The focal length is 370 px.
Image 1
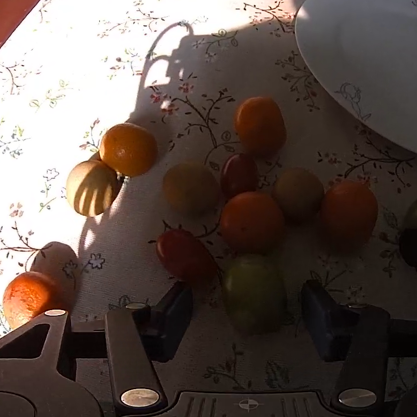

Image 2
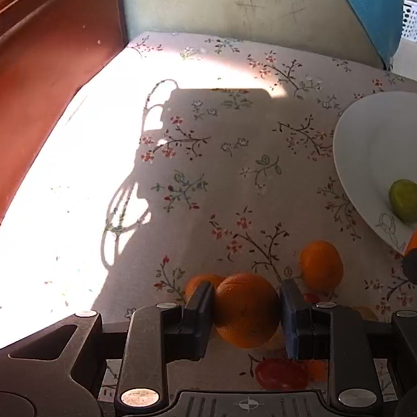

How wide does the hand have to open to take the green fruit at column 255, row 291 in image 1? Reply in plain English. About 2.7 centimeters, judging by the image.
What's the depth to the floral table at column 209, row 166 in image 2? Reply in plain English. 30.0 centimeters.
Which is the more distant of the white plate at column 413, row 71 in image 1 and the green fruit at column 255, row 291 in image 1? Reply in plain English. The white plate is deeper.
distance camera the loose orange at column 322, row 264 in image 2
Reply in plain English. Approximately 22.7 centimeters.
